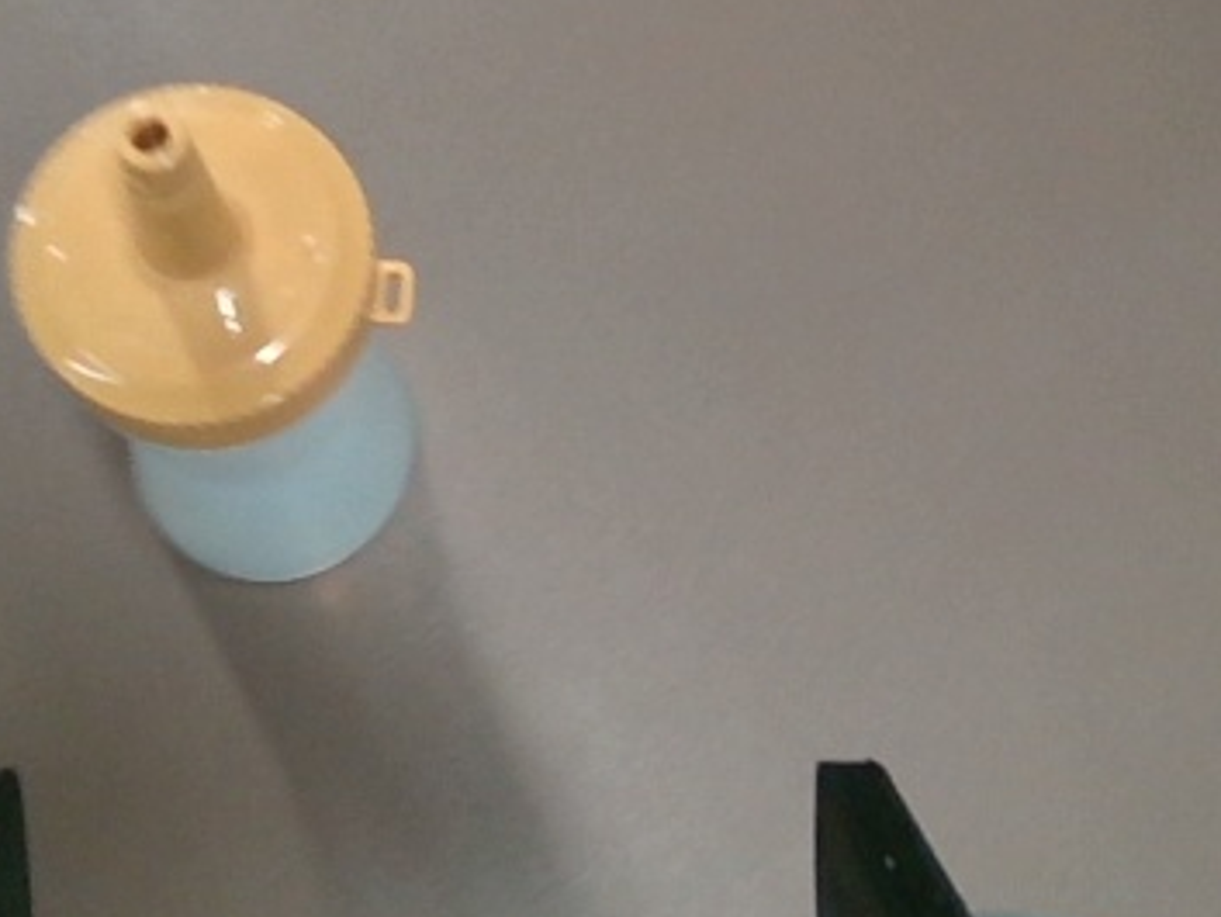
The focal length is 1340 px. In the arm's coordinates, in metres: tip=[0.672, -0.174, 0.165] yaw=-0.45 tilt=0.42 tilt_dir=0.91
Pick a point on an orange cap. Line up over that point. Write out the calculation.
Orange cap: at (202, 282)
Going straight down, the gripper lands at: (404, 740)
Gap right in the image ≈ -0.031 m
Gap up in the image ≈ 0.067 m
Image right, in the arm's axes = (cos(yaw), sin(yaw)) = (cos(-0.45), sin(-0.45)) = (0.900, -0.435)
Image up, in the arm's axes = (-sin(yaw), cos(yaw)) = (0.435, 0.900)
Move = gap right × image right + gap up × image up = -0.031 × (0.900, -0.435) + 0.067 × (0.435, 0.900) = (0.001, 0.074) m
New position = tip + move = (0.672, -0.174) + (0.001, 0.074) = (0.673, -0.100) m
Length of the move = √(0.001² + 0.074²) = 0.074 m
Lined up before moving (within 0.02 m)? 0.074 ≥ 0.02, so no
